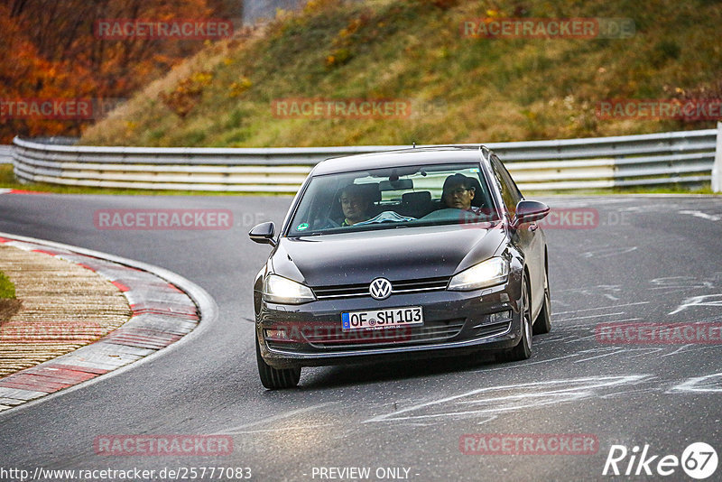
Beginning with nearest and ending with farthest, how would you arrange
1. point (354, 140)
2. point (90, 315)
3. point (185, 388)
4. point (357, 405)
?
point (357, 405) < point (185, 388) < point (90, 315) < point (354, 140)

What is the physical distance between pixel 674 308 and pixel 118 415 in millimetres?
6484

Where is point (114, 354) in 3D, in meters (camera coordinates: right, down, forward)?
(-2.20, 1.01, 20.02)

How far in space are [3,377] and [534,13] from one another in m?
62.4

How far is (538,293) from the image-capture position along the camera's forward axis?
17.6m

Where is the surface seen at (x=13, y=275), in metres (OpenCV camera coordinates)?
(-4.43, 0.44, 28.58)

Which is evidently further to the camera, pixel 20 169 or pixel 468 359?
pixel 20 169

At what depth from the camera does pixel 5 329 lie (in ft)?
71.3

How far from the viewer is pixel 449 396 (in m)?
14.0

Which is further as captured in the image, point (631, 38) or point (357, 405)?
point (631, 38)

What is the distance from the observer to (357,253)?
1550 cm

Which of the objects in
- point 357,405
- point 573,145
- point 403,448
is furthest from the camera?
point 573,145

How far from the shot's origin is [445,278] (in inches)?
587

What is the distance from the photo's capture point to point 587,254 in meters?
28.7

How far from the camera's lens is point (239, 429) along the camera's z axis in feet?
43.7

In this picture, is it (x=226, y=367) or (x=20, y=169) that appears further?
(x=20, y=169)

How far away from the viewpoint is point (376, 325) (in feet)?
48.4

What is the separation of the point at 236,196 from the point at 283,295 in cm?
3727

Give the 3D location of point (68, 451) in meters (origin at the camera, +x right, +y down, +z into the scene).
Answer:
(-1.70, 1.23, 13.05)

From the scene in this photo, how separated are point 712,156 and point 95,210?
1291 centimetres

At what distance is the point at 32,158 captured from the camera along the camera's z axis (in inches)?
2714

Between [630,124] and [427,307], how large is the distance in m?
44.9

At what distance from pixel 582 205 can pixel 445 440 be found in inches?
1121
